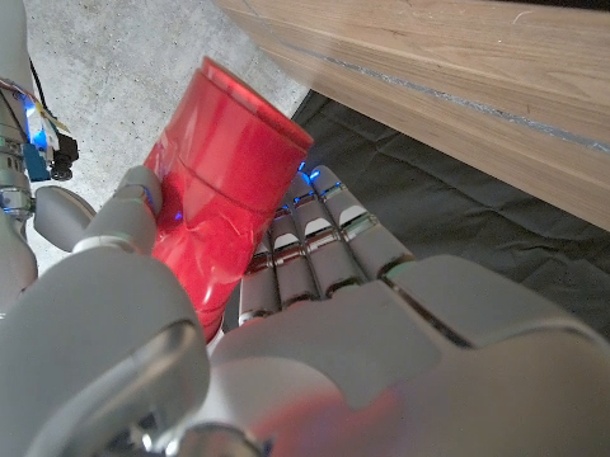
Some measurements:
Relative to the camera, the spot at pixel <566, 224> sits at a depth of 22.7 in.
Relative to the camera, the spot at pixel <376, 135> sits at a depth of 31.8 in.
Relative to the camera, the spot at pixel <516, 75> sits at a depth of 12.6 in.
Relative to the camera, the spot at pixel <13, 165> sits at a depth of 7.6 in.
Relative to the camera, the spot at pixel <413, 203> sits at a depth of 28.4 in.
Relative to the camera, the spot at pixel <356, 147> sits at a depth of 33.0 in.
